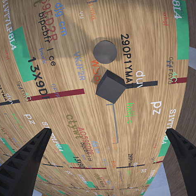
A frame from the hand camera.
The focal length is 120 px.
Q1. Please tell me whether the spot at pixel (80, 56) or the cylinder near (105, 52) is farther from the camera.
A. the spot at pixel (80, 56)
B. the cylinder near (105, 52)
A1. A

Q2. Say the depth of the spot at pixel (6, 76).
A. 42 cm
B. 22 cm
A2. B

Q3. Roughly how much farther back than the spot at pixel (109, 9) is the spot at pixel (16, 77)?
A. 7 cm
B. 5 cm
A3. A

